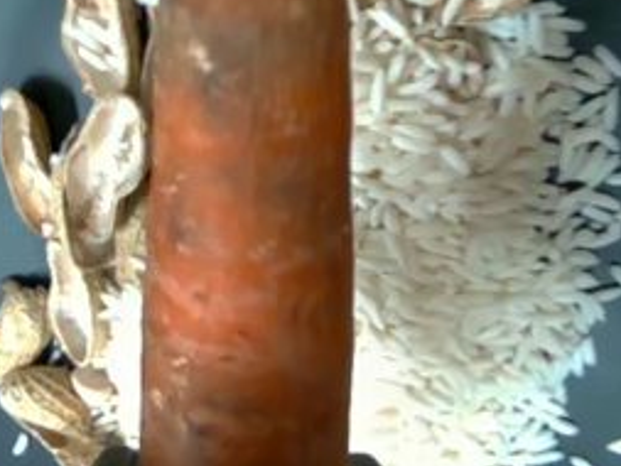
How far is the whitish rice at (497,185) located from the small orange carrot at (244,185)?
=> Roughly 7.3 cm
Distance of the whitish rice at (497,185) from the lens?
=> Roughly 12.9 cm
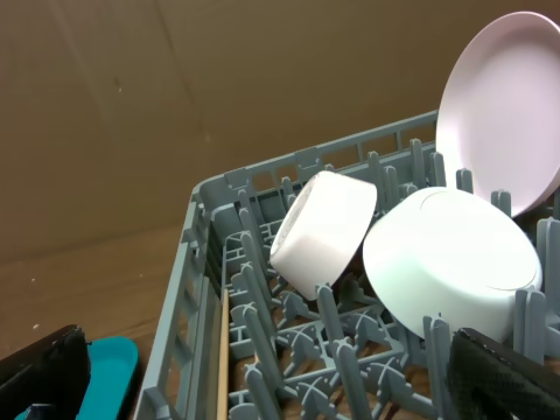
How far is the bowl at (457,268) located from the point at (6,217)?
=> Roughly 75.2 cm
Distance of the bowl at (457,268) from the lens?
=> Roughly 23.8 cm
